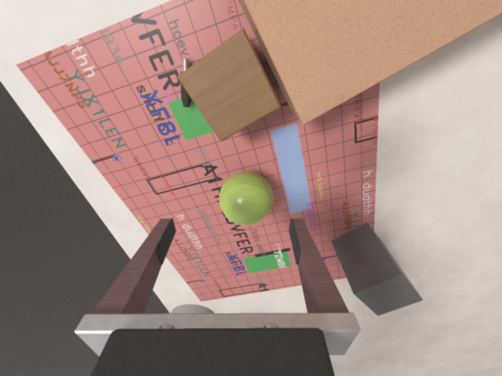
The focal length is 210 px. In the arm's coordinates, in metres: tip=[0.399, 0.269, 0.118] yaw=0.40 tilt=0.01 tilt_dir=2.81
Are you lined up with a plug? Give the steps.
Plug: pixel (183, 94)
Where the gripper would land: (240, 149)
Gap right in the picture ≈ -0.049 m
Gap up in the picture ≈ 0.054 m
Picture right, in the arm's axes = (cos(yaw), sin(yaw)) = (cos(0.40), sin(0.40)) = (0.921, 0.389)
Picture up, in the arm's axes = (-sin(yaw), cos(yaw)) = (-0.389, 0.921)
Move = gap right * picture right + gap up * picture up = -0.049 * (0.921, 0.389) + 0.054 * (-0.389, 0.921) = (-0.066, 0.031) m
Target = tip + move = (0.399, 0.269) + (-0.066, 0.031) = (0.333, 0.300) m
Distance to move = sqrt((-0.066)^2 + 0.031^2) = 0.073 m
Lined up (within 0.02 m)? 0.073 >= 0.02, so no
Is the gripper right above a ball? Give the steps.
Ball: pixel (245, 198)
Where the gripper would land: (240, 149)
Gap right in the picture ≈ 0.007 m
Gap up in the picture ≈ -0.028 m
Picture right, in the arm's axes = (cos(yaw), sin(yaw)) = (cos(0.40), sin(0.40)) = (0.921, 0.389)
Picture up, in the arm's axes = (-sin(yaw), cos(yaw)) = (-0.389, 0.921)
Move = gap right * picture right + gap up * picture up = 0.007 * (0.921, 0.389) + (-0.028) * (-0.389, 0.921) = (0.017, -0.023) m
Target = tip + move = (0.399, 0.269) + (0.017, -0.023) = (0.416, 0.246) m
Distance to move = sqrt(0.017^2 + (-0.023)^2) = 0.029 m
Lined up (within 0.02 m)? 0.029 >= 0.02, so no
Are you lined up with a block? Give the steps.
Block: pixel (230, 86)
Where the gripper would land: (240, 149)
Gap right in the picture ≈ -0.003 m
Gap up in the picture ≈ 0.067 m
Picture right, in the arm's axes = (cos(yaw), sin(yaw)) = (cos(0.40), sin(0.40)) = (0.921, 0.389)
Picture up, in the arm's axes = (-sin(yaw), cos(yaw)) = (-0.389, 0.921)
Move = gap right * picture right + gap up * picture up = -0.003 * (0.921, 0.389) + 0.067 * (-0.389, 0.921) = (-0.029, 0.061) m
Target = tip + move = (0.399, 0.269) + (-0.029, 0.061) = (0.370, 0.330) m
Distance to move = sqrt((-0.029)^2 + 0.061^2) = 0.068 m
Lined up (within 0.02 m)? 0.068 >= 0.02, so no
